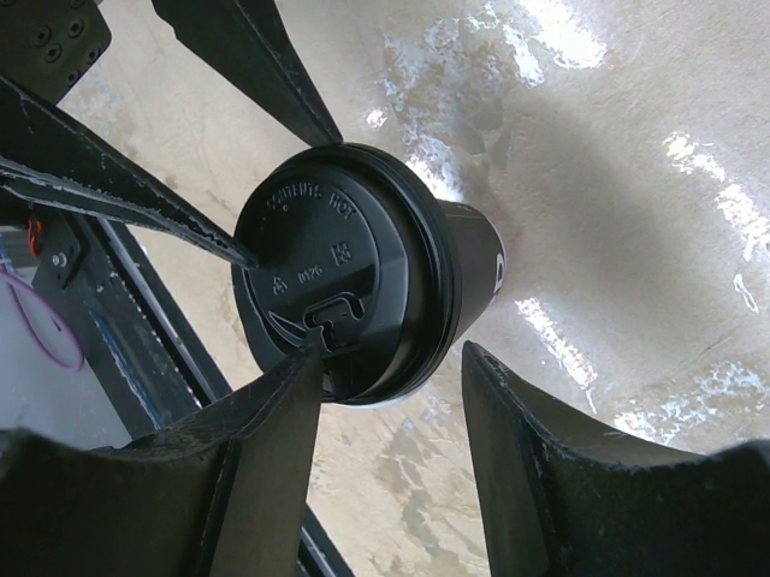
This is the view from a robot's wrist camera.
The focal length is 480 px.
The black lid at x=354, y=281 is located 2.5 centimetres from the end effector's fingertips.
